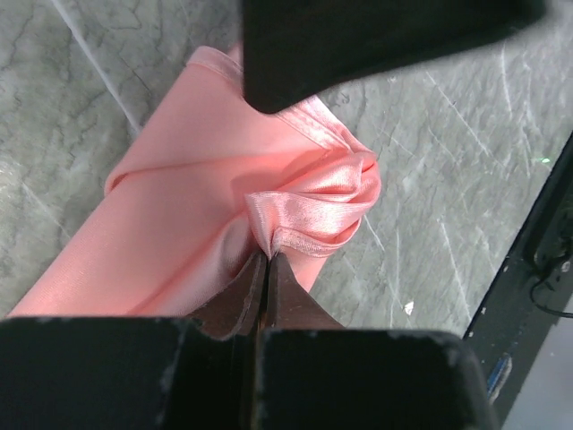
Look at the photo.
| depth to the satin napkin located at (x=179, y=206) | 12.8 centimeters. |
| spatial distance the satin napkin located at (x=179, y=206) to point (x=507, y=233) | 24.9 centimeters. |
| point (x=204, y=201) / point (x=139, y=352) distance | 10.2 centimeters. |
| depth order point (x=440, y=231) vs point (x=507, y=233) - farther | Point (x=507, y=233). |
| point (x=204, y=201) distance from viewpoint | 13.1 centimeters. |
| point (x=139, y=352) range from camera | 3.2 centimeters. |
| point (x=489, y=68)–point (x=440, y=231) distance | 10.7 centimeters. |
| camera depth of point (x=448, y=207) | 22.4 centimeters. |
